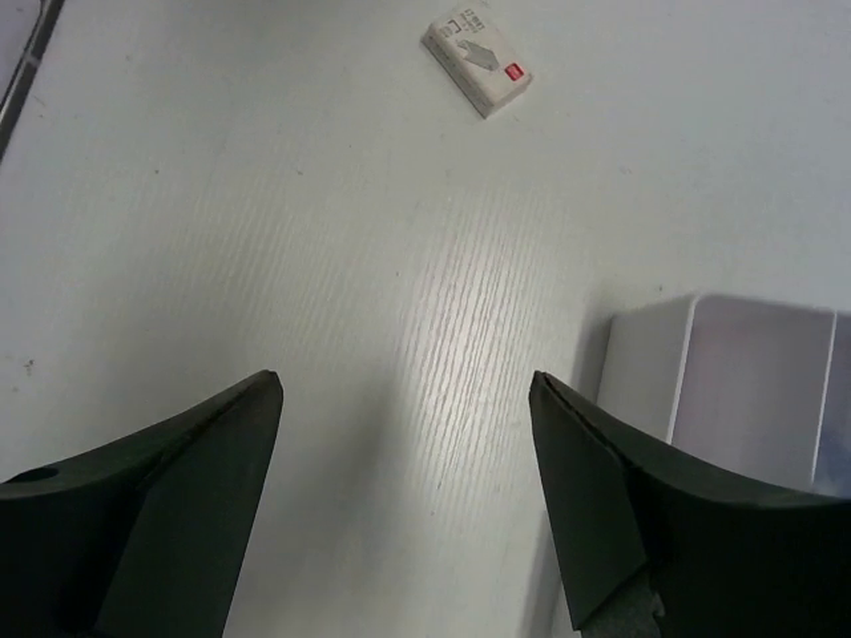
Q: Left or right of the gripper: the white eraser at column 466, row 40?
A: Right
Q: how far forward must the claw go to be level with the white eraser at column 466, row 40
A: About 206 millimeters
